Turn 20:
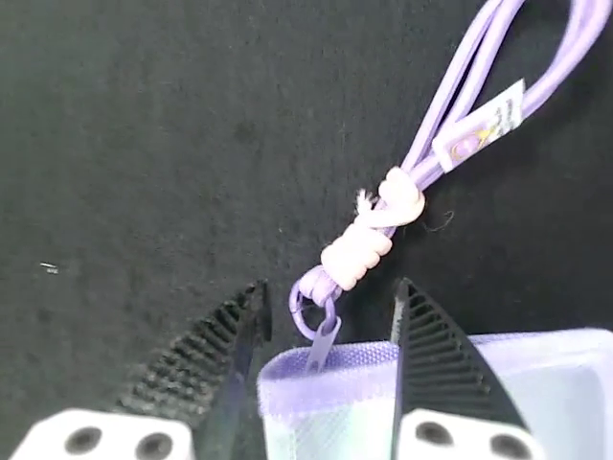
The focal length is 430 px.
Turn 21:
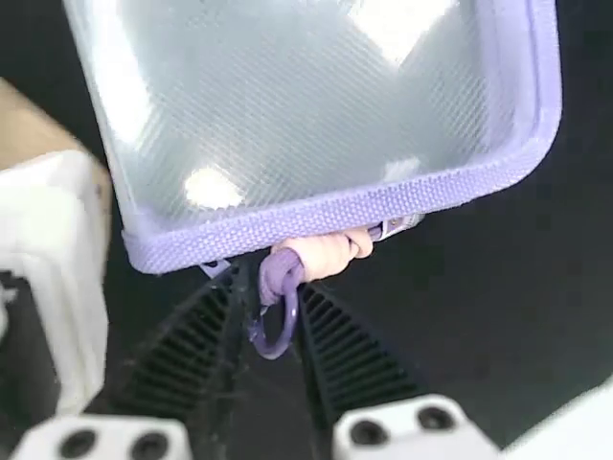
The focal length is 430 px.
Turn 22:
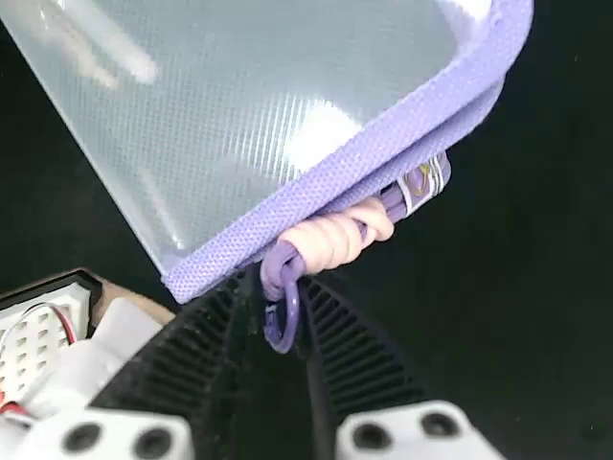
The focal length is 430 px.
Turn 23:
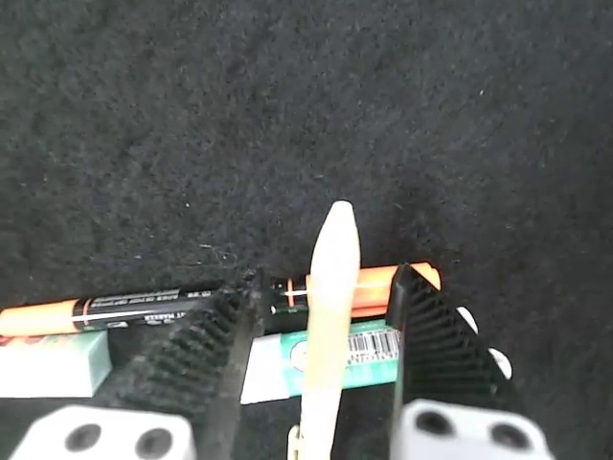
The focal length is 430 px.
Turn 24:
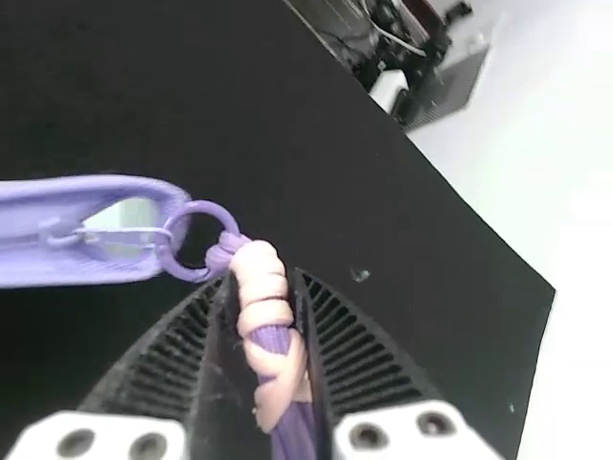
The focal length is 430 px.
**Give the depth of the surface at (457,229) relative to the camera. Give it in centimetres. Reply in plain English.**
49.8 centimeters from the camera.

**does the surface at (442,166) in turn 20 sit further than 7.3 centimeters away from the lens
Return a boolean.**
true

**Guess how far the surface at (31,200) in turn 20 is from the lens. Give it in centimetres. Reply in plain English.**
It's roughly 18.9 centimeters from the lens.

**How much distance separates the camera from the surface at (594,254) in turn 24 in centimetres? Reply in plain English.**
It's roughly 57.7 centimeters from the lens.

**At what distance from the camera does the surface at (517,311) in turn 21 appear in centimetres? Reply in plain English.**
It's 29.5 centimeters away.

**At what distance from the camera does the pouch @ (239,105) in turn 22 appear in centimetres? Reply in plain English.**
About 18.7 centimeters.

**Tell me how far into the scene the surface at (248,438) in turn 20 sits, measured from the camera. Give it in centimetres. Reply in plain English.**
Close to 16.9 centimeters.

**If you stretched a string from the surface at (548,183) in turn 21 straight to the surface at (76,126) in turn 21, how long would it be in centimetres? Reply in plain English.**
Around 24.2 centimeters, point to point.

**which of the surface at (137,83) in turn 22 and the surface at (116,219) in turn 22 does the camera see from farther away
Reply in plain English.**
The surface at (116,219) in turn 22 lies farther out.

